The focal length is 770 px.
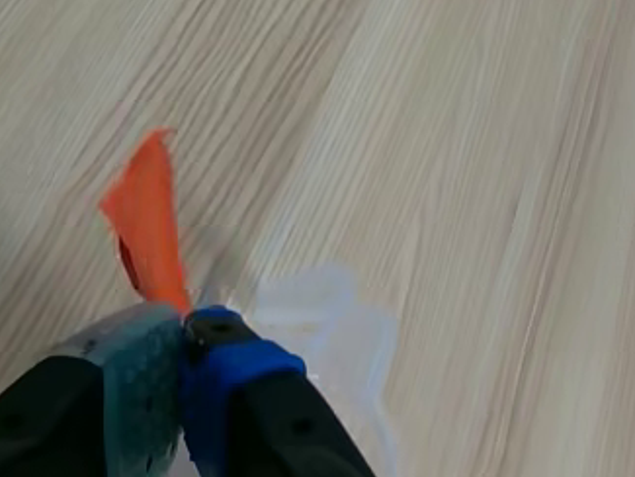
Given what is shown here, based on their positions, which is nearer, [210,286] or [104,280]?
[104,280]

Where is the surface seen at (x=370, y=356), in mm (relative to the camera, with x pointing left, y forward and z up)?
(-24, 354, -55)

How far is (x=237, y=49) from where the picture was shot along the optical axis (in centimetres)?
35.2

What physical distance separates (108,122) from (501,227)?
0.763 feet

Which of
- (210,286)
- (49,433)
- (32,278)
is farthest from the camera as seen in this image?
(210,286)

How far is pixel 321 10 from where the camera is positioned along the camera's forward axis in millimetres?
392

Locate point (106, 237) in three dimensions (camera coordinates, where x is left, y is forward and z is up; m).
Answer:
(0.080, 0.287, 0.000)

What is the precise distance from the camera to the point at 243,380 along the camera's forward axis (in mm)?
99

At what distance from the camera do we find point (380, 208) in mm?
382

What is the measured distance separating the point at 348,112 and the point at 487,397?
161mm

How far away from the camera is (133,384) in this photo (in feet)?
0.351

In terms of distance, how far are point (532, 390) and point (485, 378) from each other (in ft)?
0.126

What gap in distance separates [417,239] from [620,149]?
0.720 ft

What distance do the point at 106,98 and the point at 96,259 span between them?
66 millimetres

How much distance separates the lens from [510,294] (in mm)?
429

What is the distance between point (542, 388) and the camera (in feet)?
1.399

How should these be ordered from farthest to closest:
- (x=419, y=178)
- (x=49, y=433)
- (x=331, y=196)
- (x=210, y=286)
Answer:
(x=419, y=178)
(x=331, y=196)
(x=210, y=286)
(x=49, y=433)

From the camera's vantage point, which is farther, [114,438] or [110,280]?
[110,280]

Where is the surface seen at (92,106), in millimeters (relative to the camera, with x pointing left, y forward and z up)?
(88, 298, 51)

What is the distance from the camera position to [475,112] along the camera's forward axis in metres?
0.449

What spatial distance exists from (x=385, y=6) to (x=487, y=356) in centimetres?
19.3

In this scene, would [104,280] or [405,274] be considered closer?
[104,280]

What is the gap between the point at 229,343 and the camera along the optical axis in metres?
0.109
